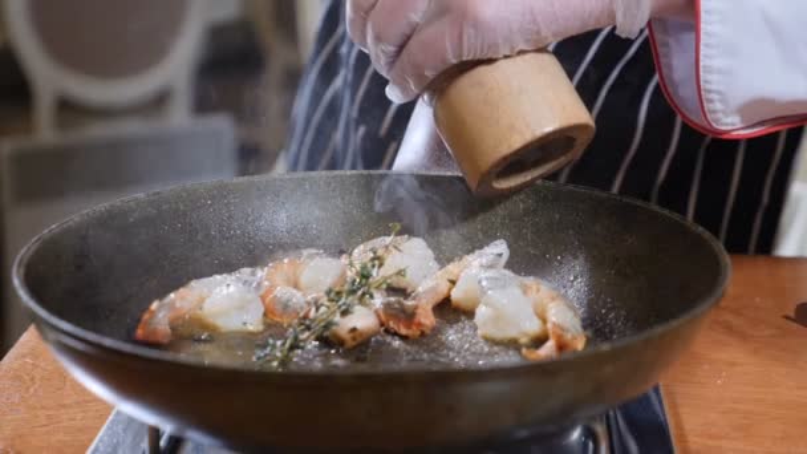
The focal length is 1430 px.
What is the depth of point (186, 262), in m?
0.66
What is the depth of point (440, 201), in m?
0.69
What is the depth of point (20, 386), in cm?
63.0
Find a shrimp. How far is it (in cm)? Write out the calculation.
Location: (203, 309)
Endpoints: (137, 327), (256, 295)
Size in pixels = sqrt((256 - 137)^2 + (327 - 295)^2) = 123 px
Physical size: about 5.3 cm
Distance from the camera = focal length * physical size / size in pixels = 1430 * 5.3 / 123 = 61.6 cm
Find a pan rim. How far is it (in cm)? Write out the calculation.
Location: (352, 372)
Endpoints: (17, 292), (724, 287)
Size in pixels = sqrt((724 - 17)^2 + (292 - 287)^2) = 707 px
Physical size: about 24.6 cm
Distance from the camera = focal length * physical size / size in pixels = 1430 * 24.6 / 707 = 49.8 cm
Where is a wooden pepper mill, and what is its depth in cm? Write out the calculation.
Location: (511, 120)
Endpoints: (436, 122), (591, 118)
Size in pixels = sqrt((591 - 436)^2 + (122 - 118)^2) = 155 px
Physical size: about 6.5 cm
Distance from the camera = focal length * physical size / size in pixels = 1430 * 6.5 / 155 = 60.0 cm
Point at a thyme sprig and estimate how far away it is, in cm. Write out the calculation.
Location: (332, 307)
Endpoints: (262, 364), (400, 227)
Size in pixels = sqrt((400 - 262)^2 + (364 - 227)^2) = 194 px
Physical size: about 8.0 cm
Distance from the camera = focal length * physical size / size in pixels = 1430 * 8.0 / 194 = 59.0 cm
